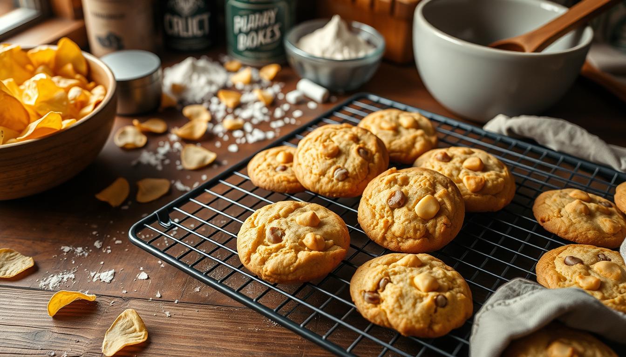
How broad is the glass bowl of flour at column 334, row 52? Answer in cm. Return JSON.
Answer: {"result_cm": 9.9}
Give an estimate of the overall length of the baked cookie at column 411, row 294. Answer in cm. Return JSON.
Answer: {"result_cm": 8.2}
Next: overall length of the potato chip at column 65, row 300. Answer in cm. Return JSON.
Answer: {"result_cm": 3.4}
Does the metal tin at column 136, row 80 measure less than 15 cm from side to side? Return JSON.
Answer: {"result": true}
